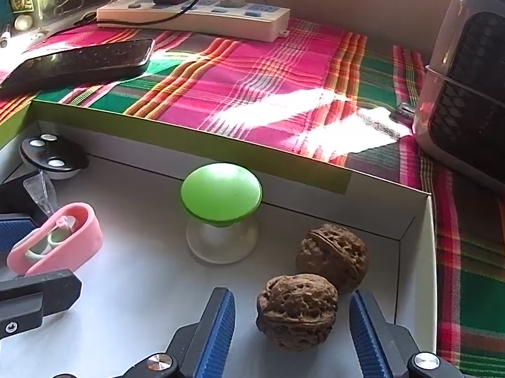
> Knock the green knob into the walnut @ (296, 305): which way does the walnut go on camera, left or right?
right
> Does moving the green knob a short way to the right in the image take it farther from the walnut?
no
